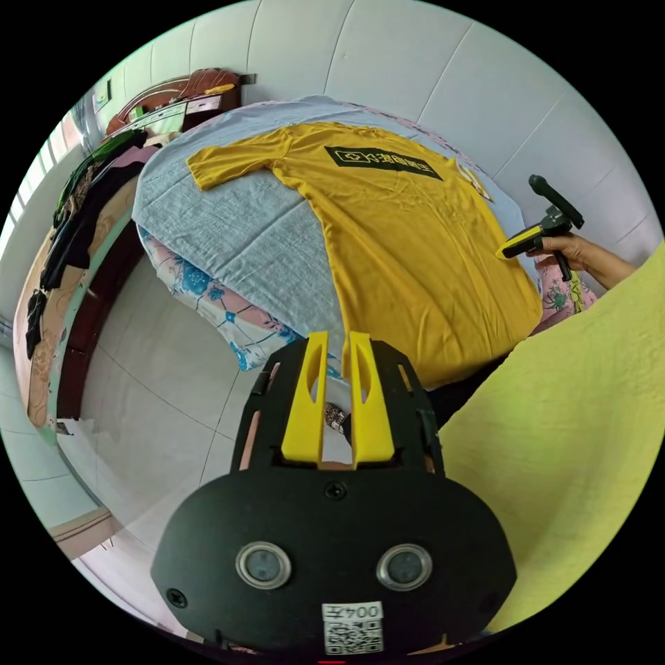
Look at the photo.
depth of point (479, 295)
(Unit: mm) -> Somewhere near 353 millimetres.
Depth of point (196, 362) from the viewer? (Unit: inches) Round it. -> Point (196, 362) sits about 45 inches away.
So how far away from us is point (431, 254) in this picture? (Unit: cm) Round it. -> Around 35 centimetres.
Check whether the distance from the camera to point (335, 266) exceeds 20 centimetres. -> Yes
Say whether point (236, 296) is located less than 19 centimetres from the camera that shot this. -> No
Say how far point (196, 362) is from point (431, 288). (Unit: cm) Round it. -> 142 centimetres or so.
